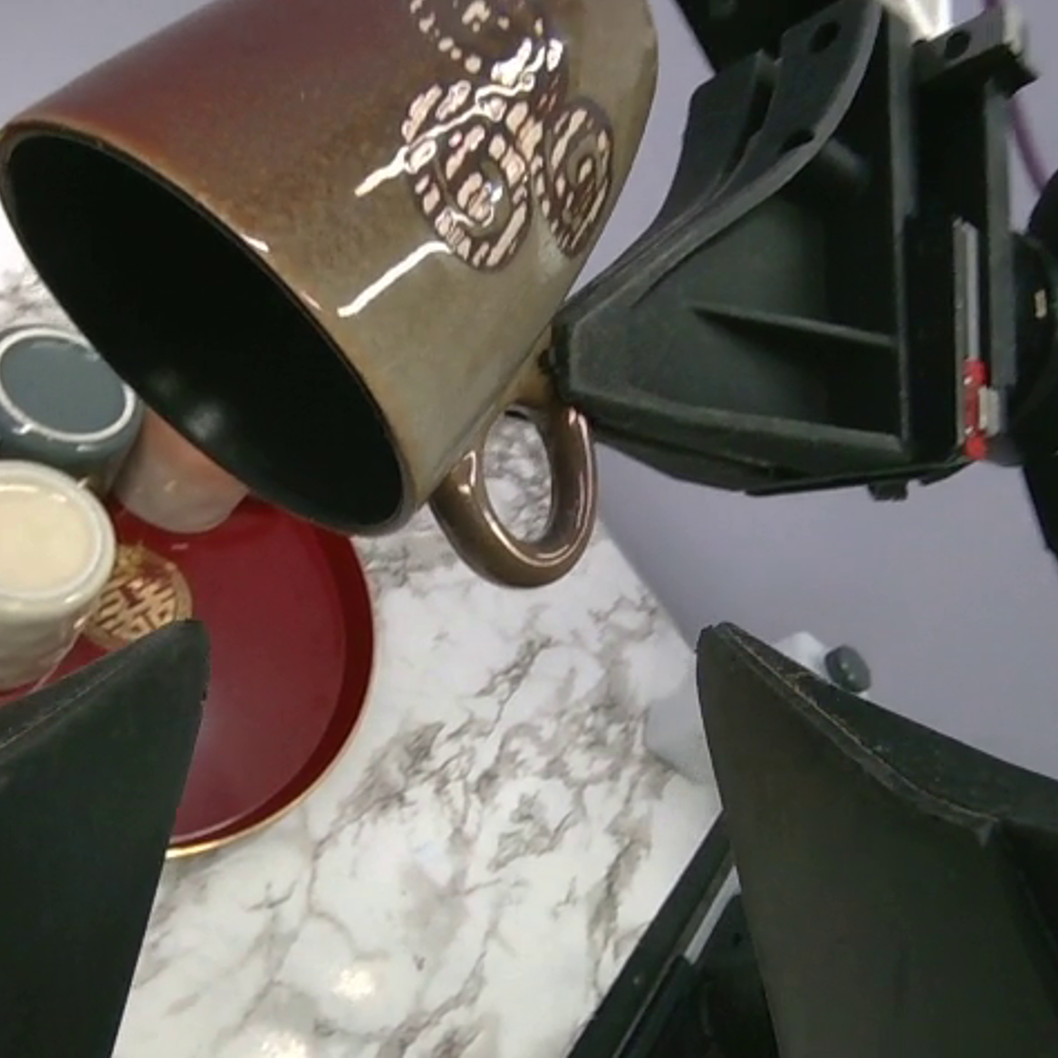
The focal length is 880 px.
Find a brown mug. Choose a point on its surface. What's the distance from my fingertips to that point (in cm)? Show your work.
Where the fingertips would meet: pixel (448, 643), depth: about 14.9 cm
Brown mug: pixel (318, 210), depth: about 8.9 cm
Forward = object depth - fingertip depth = 8.9 - 14.9 = -6.0 cm
Right of the fingertips: about -1.1 cm
Down from the fingertips: about -5.2 cm
Distance = sqrt(forward^2 + right^2 + down^2) = sqrt((-6.0)^2 + (-1.1)^2 + (-5.2)^2) = 8.0 cm
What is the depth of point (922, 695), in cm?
76.3
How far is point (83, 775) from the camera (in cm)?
10.5
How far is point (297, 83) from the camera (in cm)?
9.2
